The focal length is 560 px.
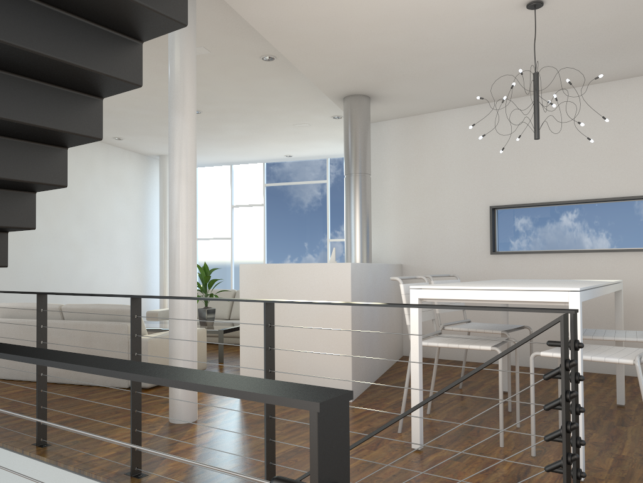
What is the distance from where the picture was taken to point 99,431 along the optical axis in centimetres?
280

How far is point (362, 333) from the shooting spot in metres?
3.65

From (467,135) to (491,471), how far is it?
3.28m

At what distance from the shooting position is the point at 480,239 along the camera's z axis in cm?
474

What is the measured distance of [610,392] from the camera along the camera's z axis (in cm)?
358

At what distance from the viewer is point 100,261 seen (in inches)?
272

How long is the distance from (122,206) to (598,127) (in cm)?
564

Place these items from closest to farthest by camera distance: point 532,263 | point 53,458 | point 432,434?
point 53,458 < point 432,434 < point 532,263

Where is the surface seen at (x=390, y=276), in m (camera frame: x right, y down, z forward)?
(0.57, 0.17, 4.59)

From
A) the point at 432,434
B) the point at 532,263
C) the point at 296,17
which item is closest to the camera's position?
the point at 432,434

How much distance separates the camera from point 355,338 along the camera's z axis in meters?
3.48

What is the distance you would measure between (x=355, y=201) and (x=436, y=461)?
98.0 inches

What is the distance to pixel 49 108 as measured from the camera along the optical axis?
2.04 m

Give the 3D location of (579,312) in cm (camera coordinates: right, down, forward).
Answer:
(97, 21, 210)

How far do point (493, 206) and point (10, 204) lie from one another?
3598 millimetres

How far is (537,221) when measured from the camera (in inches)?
180

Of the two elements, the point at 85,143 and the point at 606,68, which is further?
the point at 606,68

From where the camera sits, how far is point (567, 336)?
1225 millimetres

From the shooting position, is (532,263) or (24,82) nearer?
(24,82)

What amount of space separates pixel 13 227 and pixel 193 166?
0.94m

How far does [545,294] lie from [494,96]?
2.84m

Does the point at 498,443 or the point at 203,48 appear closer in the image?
the point at 498,443

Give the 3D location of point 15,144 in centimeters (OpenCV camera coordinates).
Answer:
(-119, -43, 217)
